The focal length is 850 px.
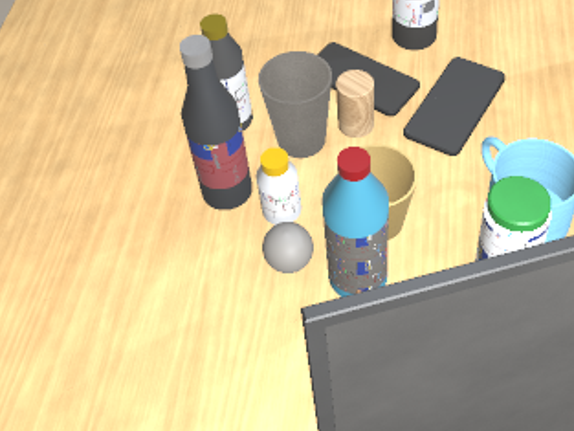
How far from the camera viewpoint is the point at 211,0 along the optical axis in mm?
1197

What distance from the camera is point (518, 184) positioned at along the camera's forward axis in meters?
0.787

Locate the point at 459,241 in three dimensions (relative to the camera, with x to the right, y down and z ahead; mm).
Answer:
(188, 27, 930)

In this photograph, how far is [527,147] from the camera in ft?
2.991

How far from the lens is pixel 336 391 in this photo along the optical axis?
1.487 feet

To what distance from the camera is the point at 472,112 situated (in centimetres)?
102.4

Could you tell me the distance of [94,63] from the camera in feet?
3.744

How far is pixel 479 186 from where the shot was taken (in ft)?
3.182

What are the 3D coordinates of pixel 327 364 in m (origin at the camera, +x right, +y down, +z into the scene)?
(0.020, 0.073, 0.427)

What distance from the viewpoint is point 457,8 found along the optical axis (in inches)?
45.12

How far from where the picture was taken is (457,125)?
3.326 ft
